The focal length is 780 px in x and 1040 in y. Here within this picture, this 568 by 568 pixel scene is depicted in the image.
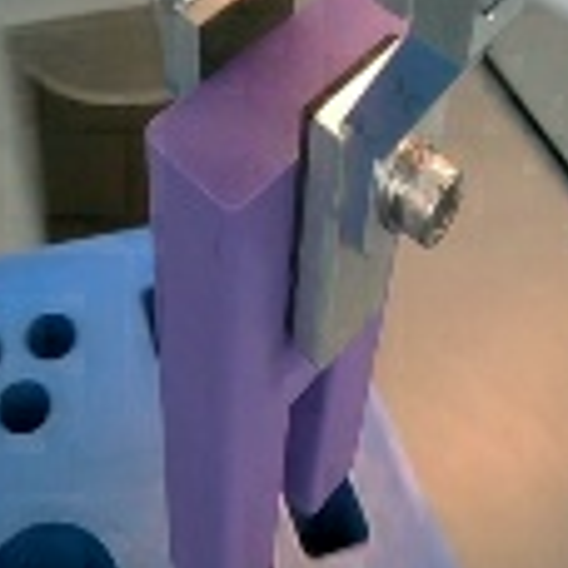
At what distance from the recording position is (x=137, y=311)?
0.939 feet

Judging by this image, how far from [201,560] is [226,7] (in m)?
0.095

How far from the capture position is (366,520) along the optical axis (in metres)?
0.246

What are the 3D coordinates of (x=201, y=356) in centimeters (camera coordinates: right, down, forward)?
(-1.5, 1.0, 13.8)

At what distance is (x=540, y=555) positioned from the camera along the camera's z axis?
30.8 cm

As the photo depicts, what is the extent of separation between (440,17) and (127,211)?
0.287 metres

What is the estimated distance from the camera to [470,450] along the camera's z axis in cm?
33.3

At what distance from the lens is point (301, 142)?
0.125 meters

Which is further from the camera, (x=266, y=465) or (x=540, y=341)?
(x=540, y=341)

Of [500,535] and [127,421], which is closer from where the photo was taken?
[127,421]

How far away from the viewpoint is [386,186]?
0.384ft

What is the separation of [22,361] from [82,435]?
34 mm

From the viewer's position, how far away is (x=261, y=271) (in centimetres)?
12.8

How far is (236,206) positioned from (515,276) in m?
0.310

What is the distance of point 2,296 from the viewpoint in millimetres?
282

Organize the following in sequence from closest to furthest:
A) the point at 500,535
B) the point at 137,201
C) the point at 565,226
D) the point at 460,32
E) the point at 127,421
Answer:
the point at 460,32, the point at 127,421, the point at 500,535, the point at 137,201, the point at 565,226

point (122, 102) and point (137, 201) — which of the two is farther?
point (137, 201)

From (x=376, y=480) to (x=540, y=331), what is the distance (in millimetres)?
159

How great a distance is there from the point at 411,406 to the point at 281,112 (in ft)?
0.758

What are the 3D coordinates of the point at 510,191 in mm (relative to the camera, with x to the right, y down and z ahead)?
(123, -36, 442)

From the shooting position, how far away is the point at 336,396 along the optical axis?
182mm

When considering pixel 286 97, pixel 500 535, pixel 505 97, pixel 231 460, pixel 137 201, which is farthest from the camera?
pixel 505 97

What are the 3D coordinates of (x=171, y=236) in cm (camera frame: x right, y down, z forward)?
(-1.9, -0.6, 12.9)
